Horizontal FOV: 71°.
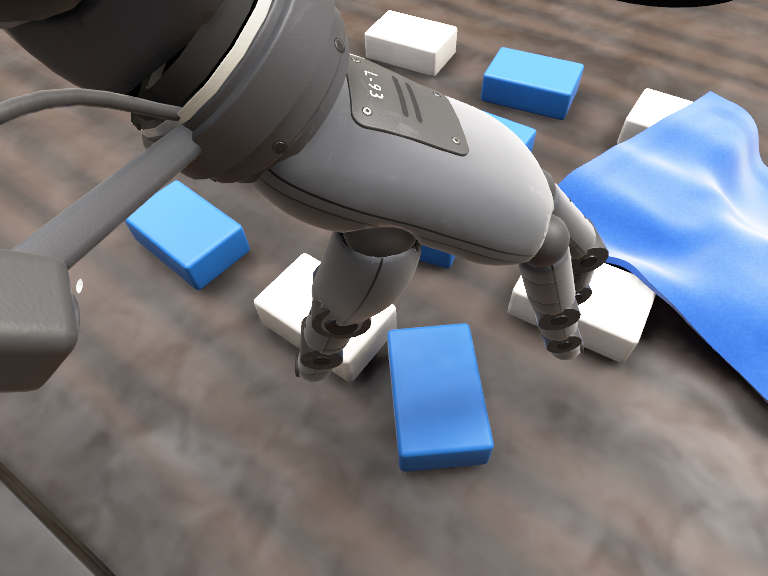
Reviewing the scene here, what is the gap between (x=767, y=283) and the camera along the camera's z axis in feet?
1.060

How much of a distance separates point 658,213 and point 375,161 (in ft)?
0.935

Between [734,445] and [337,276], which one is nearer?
[337,276]

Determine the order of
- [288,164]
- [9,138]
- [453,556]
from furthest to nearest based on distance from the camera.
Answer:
[9,138] > [453,556] > [288,164]

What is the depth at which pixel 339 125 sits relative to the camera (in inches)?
5.77

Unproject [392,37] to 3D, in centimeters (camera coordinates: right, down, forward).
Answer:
(0.8, -24.0, 51.5)

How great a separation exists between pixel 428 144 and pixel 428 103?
0.81 inches

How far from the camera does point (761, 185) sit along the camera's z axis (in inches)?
16.26

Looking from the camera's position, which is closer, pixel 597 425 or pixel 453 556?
pixel 453 556

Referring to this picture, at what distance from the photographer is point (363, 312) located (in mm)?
185

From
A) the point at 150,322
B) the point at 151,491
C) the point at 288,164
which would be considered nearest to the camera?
the point at 288,164

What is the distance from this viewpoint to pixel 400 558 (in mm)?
274

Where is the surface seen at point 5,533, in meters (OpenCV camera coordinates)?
(-0.183, 0.118, 0.260)

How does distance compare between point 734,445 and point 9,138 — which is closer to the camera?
point 734,445

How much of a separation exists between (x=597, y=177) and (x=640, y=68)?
8.31 inches

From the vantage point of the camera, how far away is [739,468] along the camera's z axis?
0.294 meters

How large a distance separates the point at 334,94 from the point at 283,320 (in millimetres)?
208

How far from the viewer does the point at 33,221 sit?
42.6 cm

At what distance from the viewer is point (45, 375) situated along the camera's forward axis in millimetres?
87

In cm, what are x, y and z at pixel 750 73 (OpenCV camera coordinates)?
(34.5, -20.2, 50.7)

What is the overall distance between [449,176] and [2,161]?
0.478 meters

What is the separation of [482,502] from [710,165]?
0.977ft

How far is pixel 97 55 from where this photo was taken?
12.8cm
